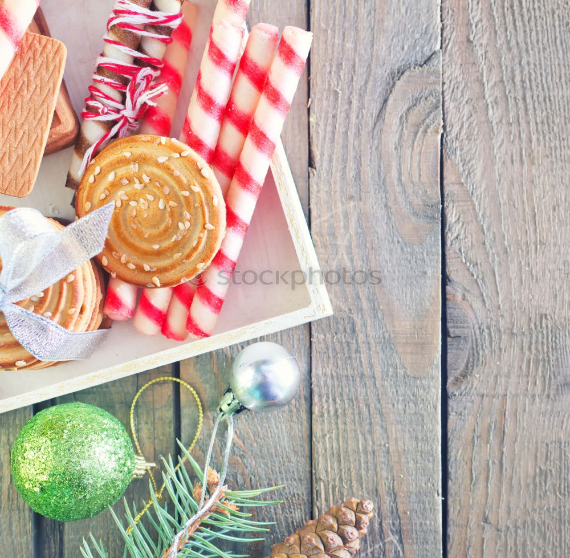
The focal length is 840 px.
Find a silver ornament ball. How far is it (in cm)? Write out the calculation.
Pixel: (265, 377)
Opposite edges: (235, 398), (293, 356)
Size in the image = √((293 − 235)² + (398 − 356)²) = 72 px
Real size ≈ 2.9 cm
Distance = focal length × real size / size in the image = 840 × 2.9 / 72 = 33.8 cm
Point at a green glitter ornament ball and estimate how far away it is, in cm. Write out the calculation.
Pixel: (72, 461)
Opposite edges: (15, 483), (130, 439)
Size in the image = √((130 − 15)² + (483 − 439)²) = 123 px
Real size ≈ 4.7 cm
Distance = focal length × real size / size in the image = 840 × 4.7 / 123 = 32.1 cm
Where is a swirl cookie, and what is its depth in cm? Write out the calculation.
Pixel: (155, 210)
Opposite edges: (122, 138), (187, 280)
Size in the image = √((187 − 122)² + (280 − 138)²) = 156 px
Real size ≈ 6.3 cm
Distance = focal length × real size / size in the image = 840 × 6.3 / 156 = 33.9 cm
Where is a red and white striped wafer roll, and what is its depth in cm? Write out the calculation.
Pixel: (250, 177)
Opposite edges: (195, 337), (300, 29)
Size in the image = √((300 − 195)² + (337 − 29)²) = 325 px
Real size ≈ 13.1 cm
Distance = focal length × real size / size in the image = 840 × 13.1 / 325 = 33.9 cm
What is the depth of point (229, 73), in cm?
33.9
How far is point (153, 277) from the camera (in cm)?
34.1
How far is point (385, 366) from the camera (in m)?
0.372
